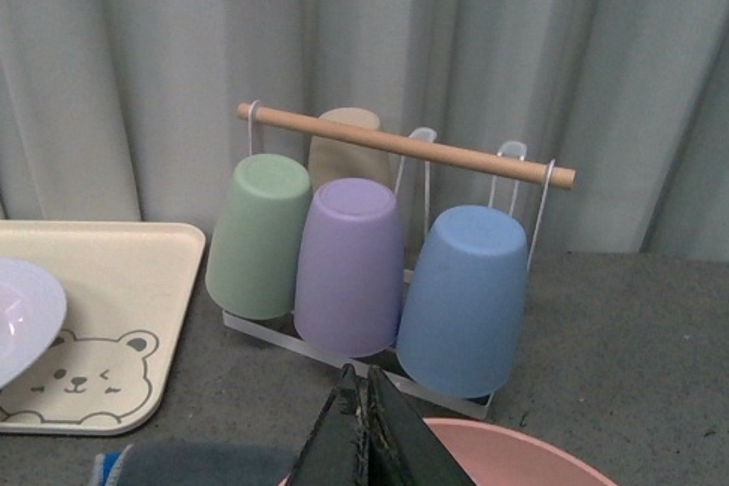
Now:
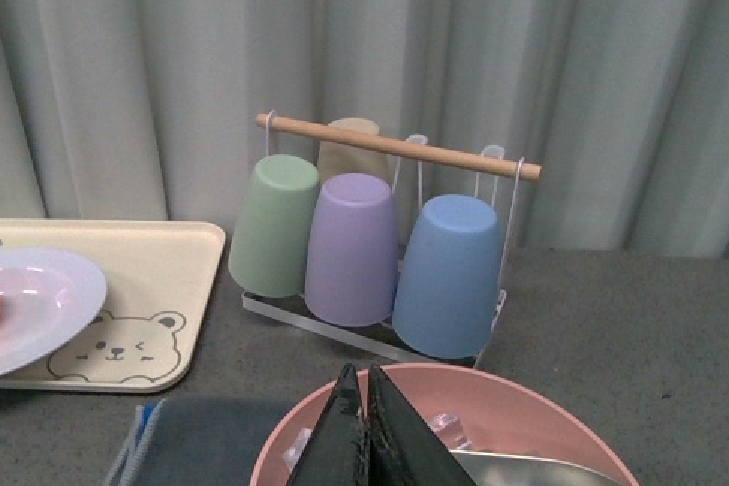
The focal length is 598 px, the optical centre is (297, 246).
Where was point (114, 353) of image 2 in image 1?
[75, 384]
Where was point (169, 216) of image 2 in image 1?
[142, 214]
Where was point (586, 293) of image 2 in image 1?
[609, 305]
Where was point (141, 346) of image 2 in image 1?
[106, 374]
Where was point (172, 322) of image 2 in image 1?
[143, 344]
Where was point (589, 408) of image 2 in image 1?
[622, 449]
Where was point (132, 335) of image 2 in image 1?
[96, 361]
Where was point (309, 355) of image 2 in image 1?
[299, 383]
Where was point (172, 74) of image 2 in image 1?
[141, 56]
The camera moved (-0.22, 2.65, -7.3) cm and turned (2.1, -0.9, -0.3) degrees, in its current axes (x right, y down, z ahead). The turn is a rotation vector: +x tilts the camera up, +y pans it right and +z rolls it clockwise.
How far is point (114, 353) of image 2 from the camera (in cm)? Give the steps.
In image 1: (75, 384)
Lens distortion: small
Without the rotation = (75, 384) rotated by (-2.1, 0.9, 0.3) degrees = (83, 405)
Disparity in y = 405 − 353 = 52 px
Pixels from centre = 405 − 246 = 159 px
Depth = (focal length × move down − pixels from centre × move ahead) / disparity = (598 × 2.65 − 159 × (-7.3)) / 52 = (1584.7 − (-1160.7)) / 52 = 2745.4 / 52 = 52.8 cm
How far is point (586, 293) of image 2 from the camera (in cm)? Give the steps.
In image 1: (609, 305)
Lens distortion: small
Without the rotation = (609, 305) rotated by (-2.1, 0.9, 0.3) degrees = (622, 329)
Disparity in x = 622 − 586 = 36 px
Pixels from centre = 622 − 297 = 325 px
Depth = (focal length × move right − pixels from centre × move ahead) / disparity = (598 × (-0.22) − 325 × (-7.3)) / 36 = (-131.56 − (-2372.5)) / 36 = 2240.94 / 36 = 62.2 cm
